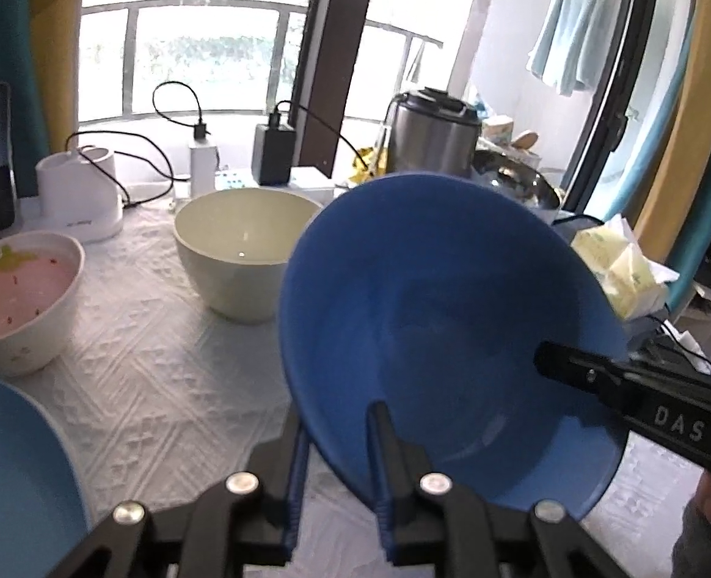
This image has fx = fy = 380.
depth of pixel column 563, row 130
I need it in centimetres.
That's 192.5 centimetres.
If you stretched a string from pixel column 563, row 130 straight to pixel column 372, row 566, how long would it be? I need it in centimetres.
Around 247.3 centimetres, point to point.
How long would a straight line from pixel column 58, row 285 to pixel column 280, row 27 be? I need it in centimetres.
That's roughly 190.7 centimetres.
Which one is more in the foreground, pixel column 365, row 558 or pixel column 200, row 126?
Should be pixel column 365, row 558.
